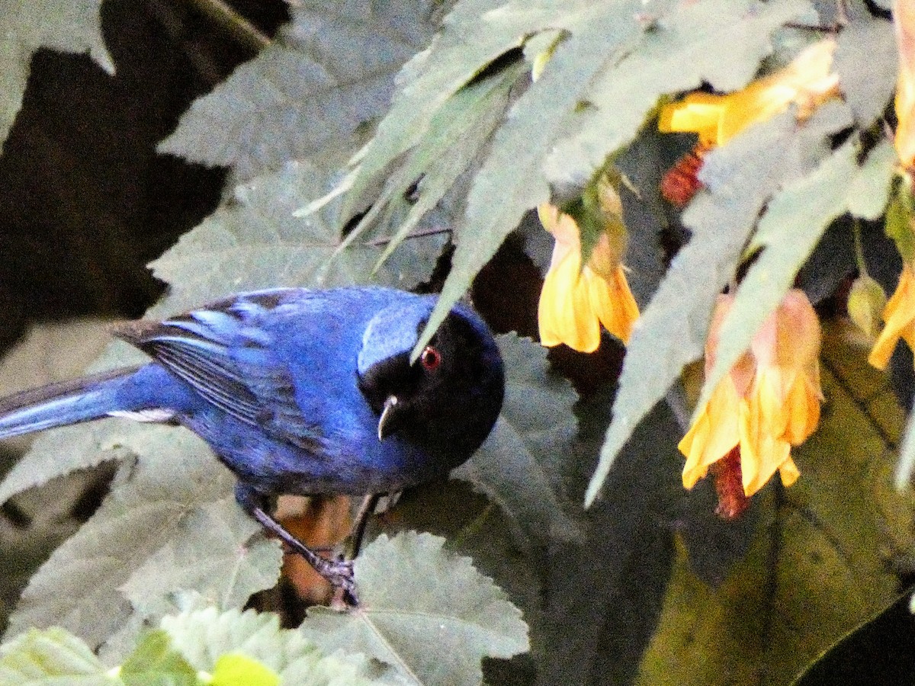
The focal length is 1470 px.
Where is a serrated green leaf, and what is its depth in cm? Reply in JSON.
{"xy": [697, 271], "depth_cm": 22.4}
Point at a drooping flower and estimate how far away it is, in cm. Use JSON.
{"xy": [759, 398], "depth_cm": 26.8}
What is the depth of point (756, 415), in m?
0.267
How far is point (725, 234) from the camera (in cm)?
22.4
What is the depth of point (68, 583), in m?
0.385
